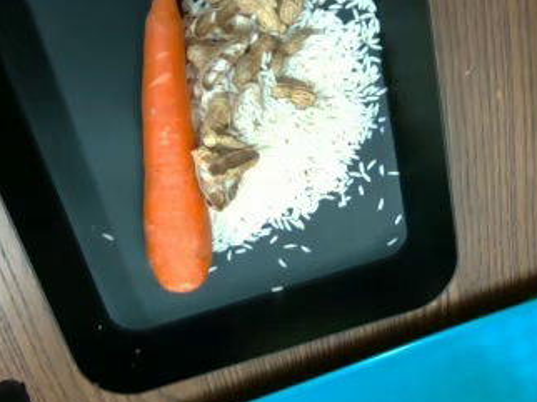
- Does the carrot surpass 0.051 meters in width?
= no
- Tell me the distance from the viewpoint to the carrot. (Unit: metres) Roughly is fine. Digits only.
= 0.24
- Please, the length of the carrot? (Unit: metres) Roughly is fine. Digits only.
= 0.12
